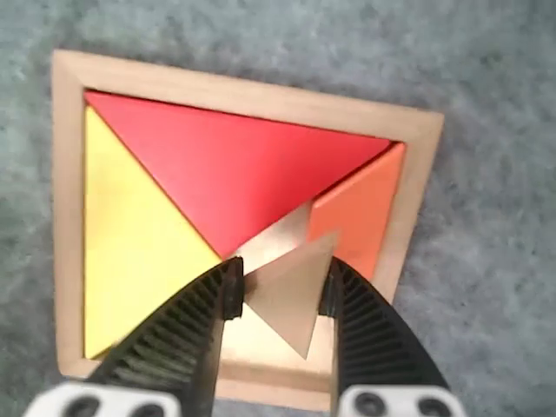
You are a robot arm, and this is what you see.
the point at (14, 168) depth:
14.5 centimetres
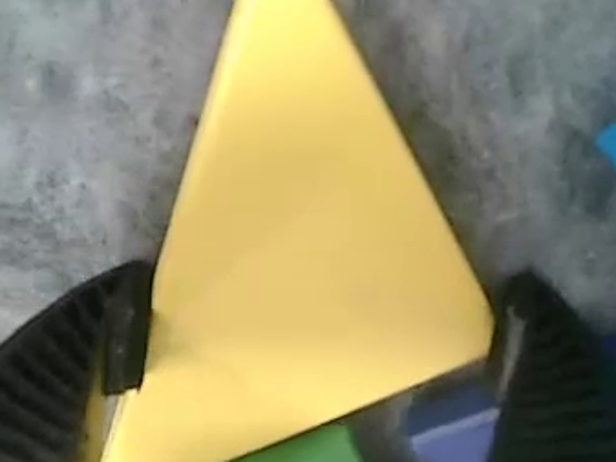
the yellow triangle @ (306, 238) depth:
10.6 centimetres
